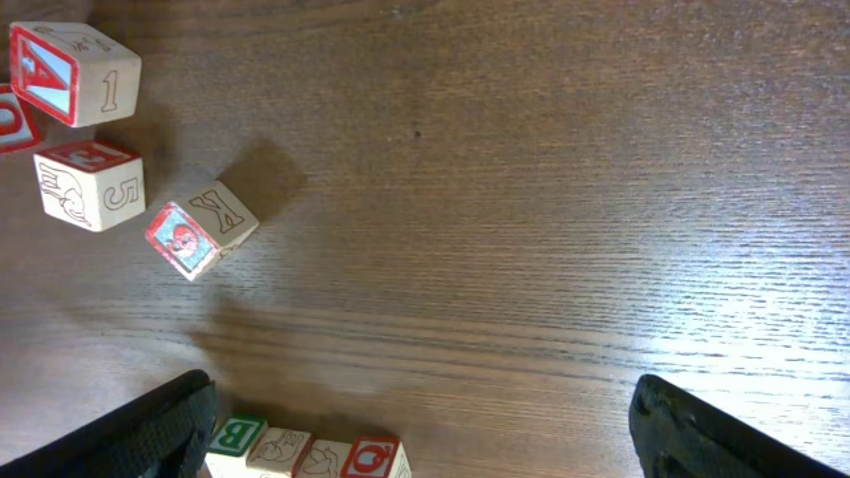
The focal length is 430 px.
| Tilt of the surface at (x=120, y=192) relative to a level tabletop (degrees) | 89 |
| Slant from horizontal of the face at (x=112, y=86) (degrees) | 90 |
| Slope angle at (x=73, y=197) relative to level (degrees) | 1 |
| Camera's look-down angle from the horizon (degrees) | 61 |
